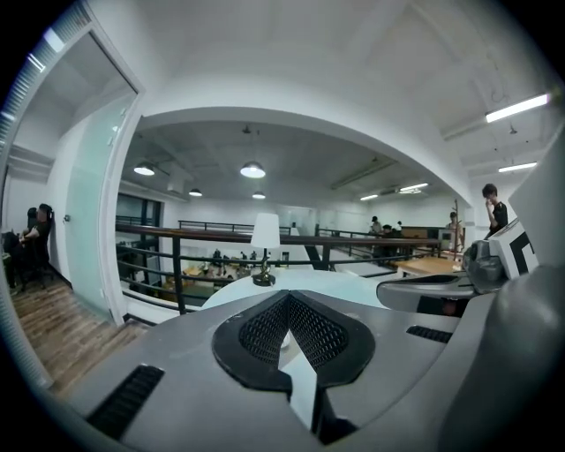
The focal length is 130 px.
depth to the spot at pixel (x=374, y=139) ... 123.7 centimetres
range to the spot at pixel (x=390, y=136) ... 127.8 centimetres
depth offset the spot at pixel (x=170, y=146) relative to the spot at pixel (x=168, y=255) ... 172.3 centimetres
